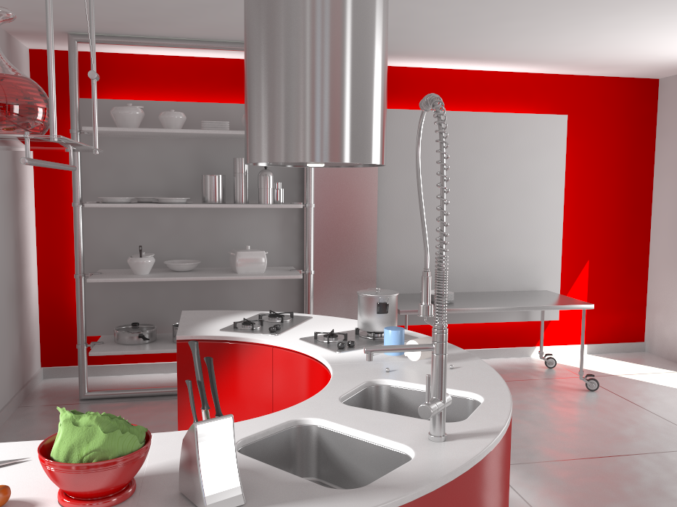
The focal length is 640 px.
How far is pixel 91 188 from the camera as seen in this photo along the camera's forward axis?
4.86 meters

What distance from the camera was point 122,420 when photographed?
1334mm

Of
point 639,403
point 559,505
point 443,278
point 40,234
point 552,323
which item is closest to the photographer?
point 443,278

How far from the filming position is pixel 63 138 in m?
1.14

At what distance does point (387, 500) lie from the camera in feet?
4.50

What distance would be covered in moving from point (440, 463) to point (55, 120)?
114 cm

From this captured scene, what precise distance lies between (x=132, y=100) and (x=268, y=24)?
255 cm

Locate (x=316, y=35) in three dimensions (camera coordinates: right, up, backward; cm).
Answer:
(-9, 88, -259)

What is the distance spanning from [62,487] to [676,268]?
5.80 m

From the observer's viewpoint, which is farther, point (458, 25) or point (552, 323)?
point (552, 323)

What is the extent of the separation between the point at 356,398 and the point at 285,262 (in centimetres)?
311

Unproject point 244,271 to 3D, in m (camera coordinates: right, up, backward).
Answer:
(-0.69, -0.13, -4.71)

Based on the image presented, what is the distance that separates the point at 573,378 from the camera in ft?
17.5

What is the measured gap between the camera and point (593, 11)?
3.80m

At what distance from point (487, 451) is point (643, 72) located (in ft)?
16.9

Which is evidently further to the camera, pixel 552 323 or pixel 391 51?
pixel 552 323

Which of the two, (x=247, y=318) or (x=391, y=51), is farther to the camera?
(x=391, y=51)

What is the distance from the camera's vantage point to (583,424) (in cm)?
427

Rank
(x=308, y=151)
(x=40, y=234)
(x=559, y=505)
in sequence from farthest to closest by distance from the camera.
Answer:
(x=40, y=234) → (x=559, y=505) → (x=308, y=151)

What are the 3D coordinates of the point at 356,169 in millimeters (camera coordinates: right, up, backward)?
(146, 676, -5169)

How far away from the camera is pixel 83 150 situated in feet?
4.88

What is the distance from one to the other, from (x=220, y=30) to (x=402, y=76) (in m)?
1.82

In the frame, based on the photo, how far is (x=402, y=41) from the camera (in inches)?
181
